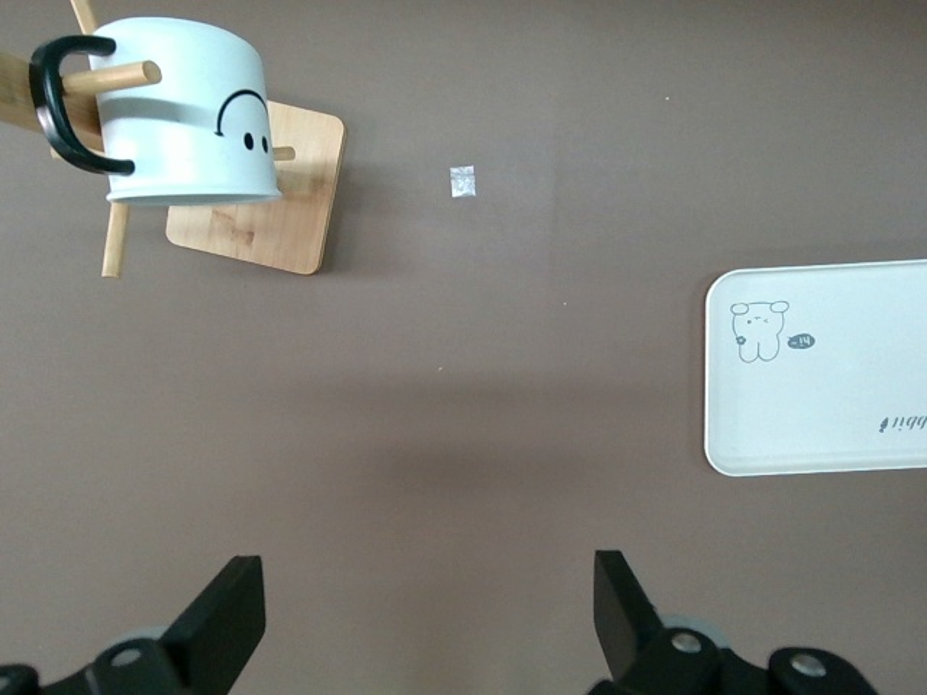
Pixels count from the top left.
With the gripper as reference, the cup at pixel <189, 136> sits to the left.
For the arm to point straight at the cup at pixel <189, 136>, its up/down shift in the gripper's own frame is 0.164 m up.
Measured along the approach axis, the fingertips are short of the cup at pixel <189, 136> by 0.141 m.
